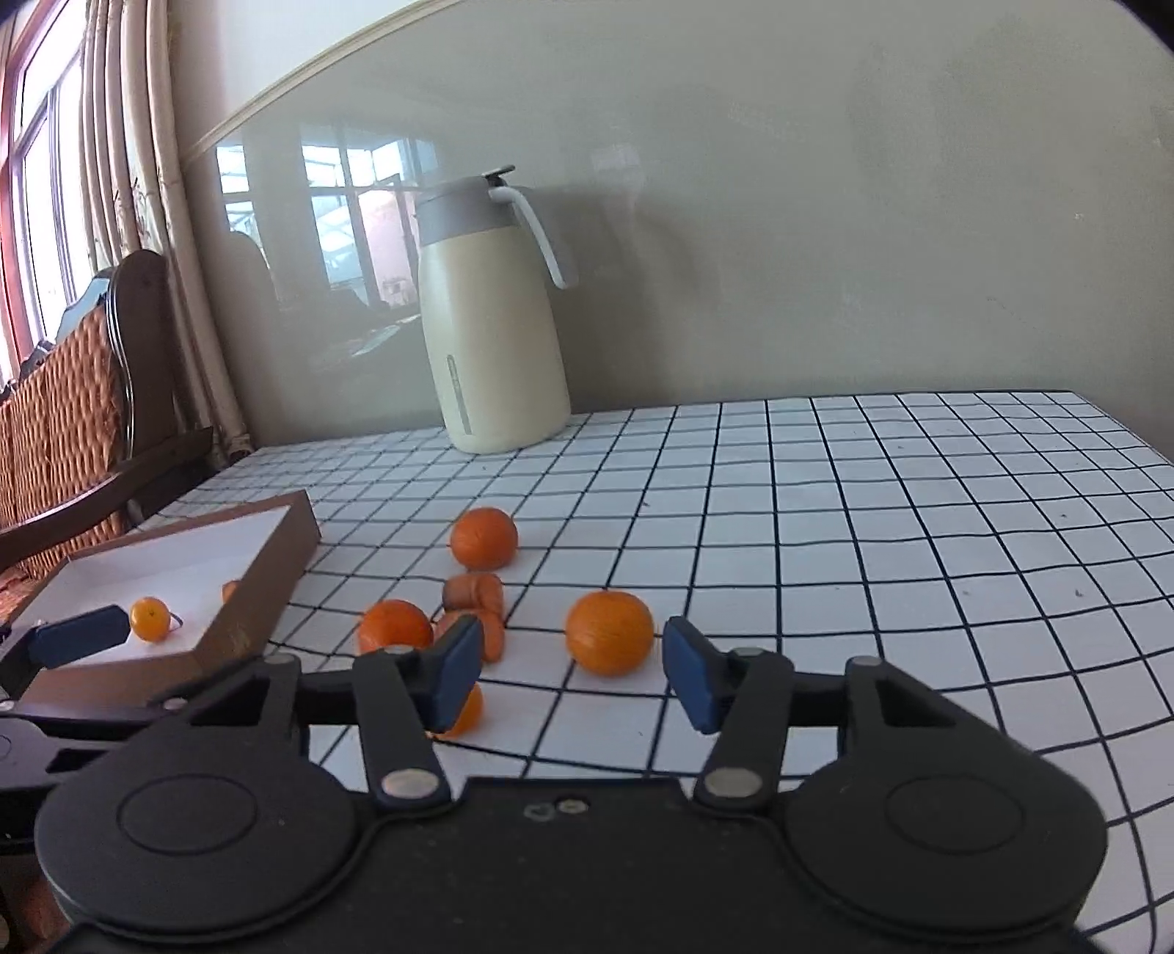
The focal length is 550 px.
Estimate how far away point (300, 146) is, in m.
0.58
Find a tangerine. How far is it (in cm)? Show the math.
Location: (609, 627)
Opposite edges: (609, 591), (609, 676)
Span in pixels = 676 − 591 = 85 px
Real span ≈ 3.7 cm
Depth = focal length × real span ÷ span in pixels = 550 × 3.7 ÷ 85 = 23.9 cm
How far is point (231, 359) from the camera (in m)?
0.78
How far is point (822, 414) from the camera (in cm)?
47.3
